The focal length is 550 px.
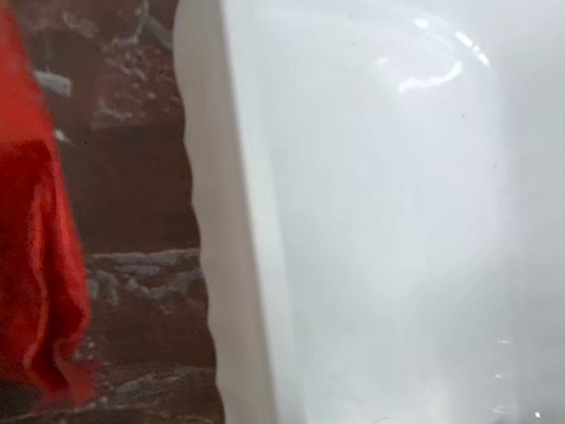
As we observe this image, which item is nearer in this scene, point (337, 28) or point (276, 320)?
point (276, 320)

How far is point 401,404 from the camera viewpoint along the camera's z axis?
18.7 cm

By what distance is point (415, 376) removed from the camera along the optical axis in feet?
0.63

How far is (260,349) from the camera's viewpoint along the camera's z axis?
0.334 feet

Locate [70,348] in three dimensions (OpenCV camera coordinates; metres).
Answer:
(-0.035, 0.022, 0.099)

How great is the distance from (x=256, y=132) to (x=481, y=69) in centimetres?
15.8

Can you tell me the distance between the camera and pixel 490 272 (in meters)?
0.22

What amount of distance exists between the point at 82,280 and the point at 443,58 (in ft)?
0.57

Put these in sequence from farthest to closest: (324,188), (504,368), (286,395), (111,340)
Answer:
1. (504,368)
2. (324,188)
3. (111,340)
4. (286,395)

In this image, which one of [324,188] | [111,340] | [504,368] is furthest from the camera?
[504,368]

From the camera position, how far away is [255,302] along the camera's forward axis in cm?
10.3

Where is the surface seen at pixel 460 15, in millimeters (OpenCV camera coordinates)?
(72, -72, 221)

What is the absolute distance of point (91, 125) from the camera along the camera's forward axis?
162 millimetres

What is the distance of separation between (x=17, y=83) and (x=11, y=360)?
0.139 ft

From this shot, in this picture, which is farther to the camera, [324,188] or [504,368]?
[504,368]

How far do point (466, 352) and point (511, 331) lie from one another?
0.03 metres

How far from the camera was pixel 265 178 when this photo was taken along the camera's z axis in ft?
0.35

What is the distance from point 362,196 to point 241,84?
0.313ft

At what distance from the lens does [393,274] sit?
0.642ft

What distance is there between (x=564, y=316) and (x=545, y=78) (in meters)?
0.09

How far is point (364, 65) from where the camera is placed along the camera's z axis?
0.674 ft

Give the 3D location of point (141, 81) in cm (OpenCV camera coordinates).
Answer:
(-3.6, -3.2, 17.0)

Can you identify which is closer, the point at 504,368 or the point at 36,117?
the point at 36,117
